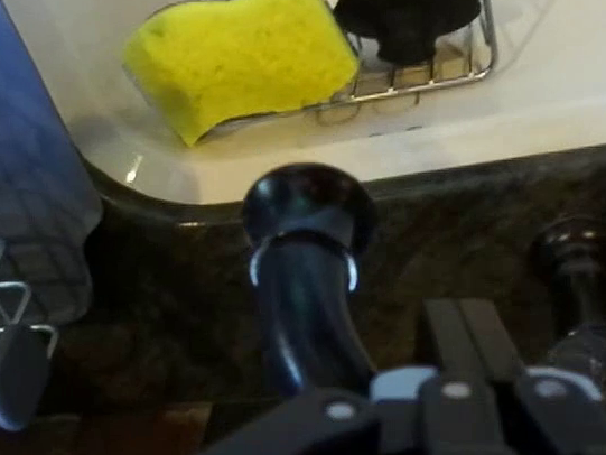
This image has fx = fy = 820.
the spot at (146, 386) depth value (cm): 55.7
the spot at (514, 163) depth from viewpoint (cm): 42.3
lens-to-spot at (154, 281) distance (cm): 50.1
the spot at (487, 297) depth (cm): 46.5
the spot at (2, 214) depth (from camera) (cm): 44.6
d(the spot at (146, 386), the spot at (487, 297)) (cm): 24.1
